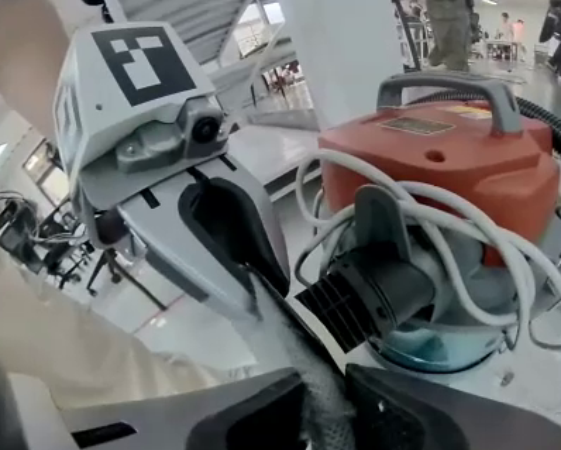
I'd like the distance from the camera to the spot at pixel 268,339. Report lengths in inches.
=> Its depth is about 4.4 inches.
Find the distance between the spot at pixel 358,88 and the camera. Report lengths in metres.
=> Roughly 0.584 metres from the viewpoint.
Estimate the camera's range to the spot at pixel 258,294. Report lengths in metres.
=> The depth is 0.122 metres.
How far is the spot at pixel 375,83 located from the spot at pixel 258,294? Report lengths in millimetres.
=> It's about 727 millimetres.
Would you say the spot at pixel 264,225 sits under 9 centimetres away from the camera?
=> No.
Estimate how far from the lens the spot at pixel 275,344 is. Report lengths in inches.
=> 4.3 inches from the camera.
